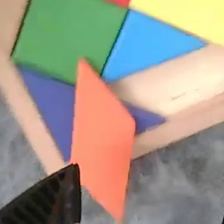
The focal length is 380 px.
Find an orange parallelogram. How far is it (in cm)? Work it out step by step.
Pixel: (103, 138)
Edge pixels: (72, 139), (132, 144)
Apparent size = √((132 − 72)² + (144 − 139)²) = 60 px
Real size ≈ 2.5 cm
Depth = focal length × real size ÷ apparent size = 380 × 2.5 ÷ 60 = 15.8 cm
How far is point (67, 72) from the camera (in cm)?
15.4
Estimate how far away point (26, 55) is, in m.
0.150
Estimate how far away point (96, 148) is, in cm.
15.7
